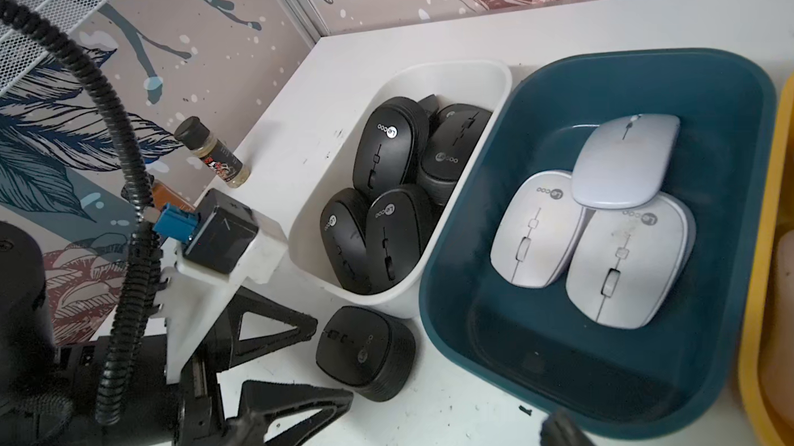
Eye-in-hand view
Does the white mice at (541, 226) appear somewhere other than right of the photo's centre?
No.

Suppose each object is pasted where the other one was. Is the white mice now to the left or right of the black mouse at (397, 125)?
Left.

